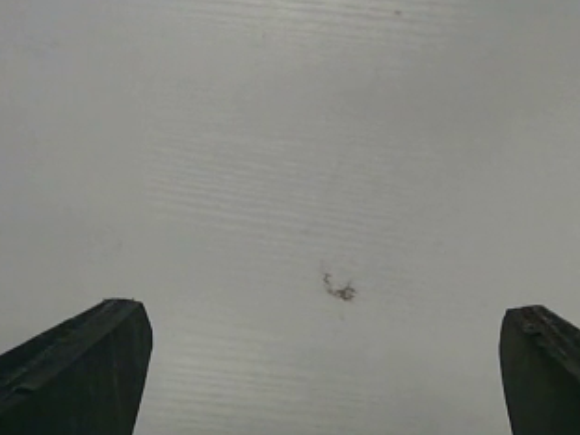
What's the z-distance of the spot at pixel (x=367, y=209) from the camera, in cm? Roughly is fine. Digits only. 33
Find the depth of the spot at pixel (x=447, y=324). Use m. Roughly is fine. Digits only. 0.33
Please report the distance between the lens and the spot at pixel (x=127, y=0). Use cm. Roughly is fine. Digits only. 34
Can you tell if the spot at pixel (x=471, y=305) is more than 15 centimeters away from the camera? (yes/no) Yes.
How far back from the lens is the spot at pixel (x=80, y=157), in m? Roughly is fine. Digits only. 0.35
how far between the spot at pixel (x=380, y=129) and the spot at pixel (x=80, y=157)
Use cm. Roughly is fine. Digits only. 14
